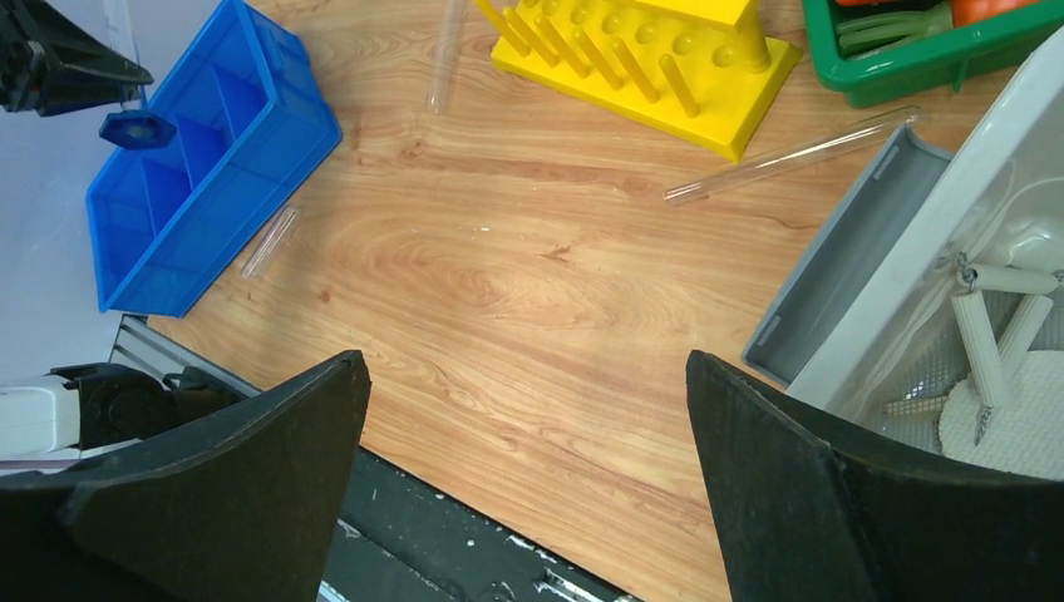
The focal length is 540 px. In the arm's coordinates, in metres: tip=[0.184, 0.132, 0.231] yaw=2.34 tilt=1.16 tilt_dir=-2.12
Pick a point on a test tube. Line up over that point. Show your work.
Test tube: at (866, 132)
Going straight down, the gripper lands at: (699, 392)
Gap right in the picture ≈ 0.109 m
Gap up in the picture ≈ 0.144 m
Picture right, in the arm's axes = (cos(yaw), sin(yaw)) = (cos(2.34), sin(2.34)) = (-0.696, 0.718)
Picture up, in the arm's axes = (-sin(yaw), cos(yaw)) = (-0.718, -0.696)
Move = gap right · picture right + gap up · picture up = 0.109 · (-0.696, 0.718) + 0.144 · (-0.718, -0.696) = (-0.179, -0.022) m
New position = tip + move = (0.184, 0.132) + (-0.179, -0.022) = (0.005, 0.110) m
Distance to move = √((-0.179)² + (-0.022)²) = 0.180 m
Lined up before the move (within 0.02 m)? 0.180 ≥ 0.02, so no
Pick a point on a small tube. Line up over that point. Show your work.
Small tube: at (969, 307)
Going straight down, the gripper lands at: (699, 392)
Gap right in the picture ≈ 0.131 m
Gap up in the picture ≈ 0.029 m
Picture right, in the arm's axes = (cos(yaw), sin(yaw)) = (cos(2.34), sin(2.34)) = (-0.696, 0.718)
Picture up, in the arm's axes = (-sin(yaw), cos(yaw)) = (-0.718, -0.696)
Move = gap right · picture right + gap up · picture up = 0.131 · (-0.696, 0.718) + 0.029 · (-0.718, -0.696) = (-0.112, 0.074) m
New position = tip + move = (0.184, 0.132) + (-0.112, 0.074) = (0.072, 0.206) m
Distance to move = √((-0.112)² + 0.074²) = 0.134 m
Lined up before the move (within 0.02 m)? 0.134 ≥ 0.02, so no
